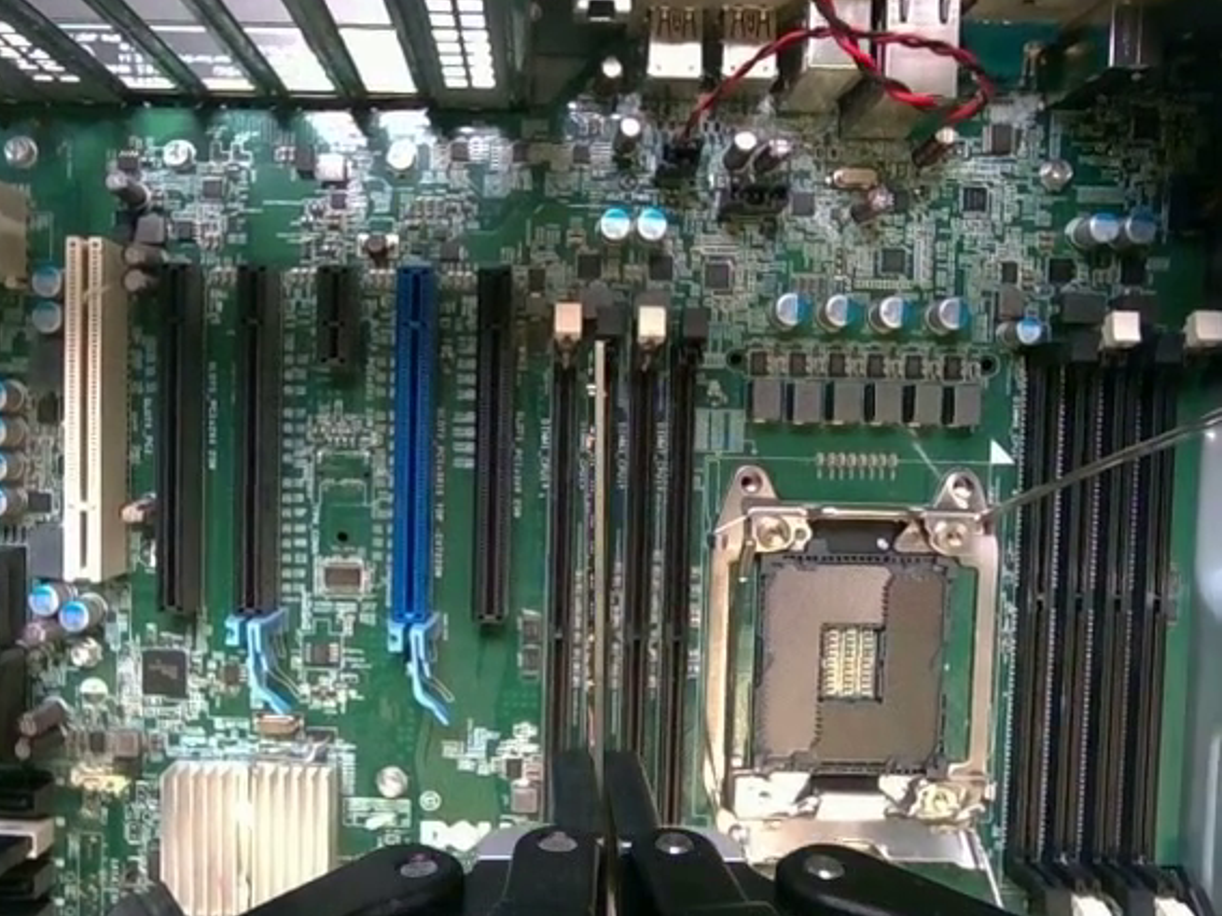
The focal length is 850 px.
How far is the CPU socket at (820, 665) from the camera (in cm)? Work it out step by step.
Actual size ≈ 7.8 cm
Endpoints: (703, 663), (994, 670)
Apparent size = √((994 - 703)² + (670 - 663)²) = 291 px
Depth = focal length × actual size / apparent size = 850 × 7.8 / 291 = 22.8 cm
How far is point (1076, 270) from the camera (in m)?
0.22
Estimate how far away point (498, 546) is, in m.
0.22
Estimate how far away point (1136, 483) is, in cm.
22.3
